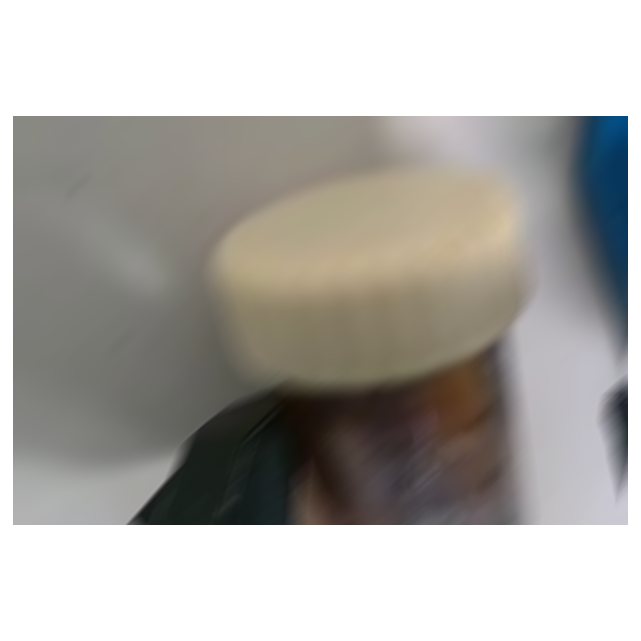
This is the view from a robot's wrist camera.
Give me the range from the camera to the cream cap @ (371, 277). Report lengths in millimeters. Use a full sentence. Measured from the camera, the cream cap @ (371, 277) is 76 millimetres away.
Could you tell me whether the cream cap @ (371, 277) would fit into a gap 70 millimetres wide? Yes.
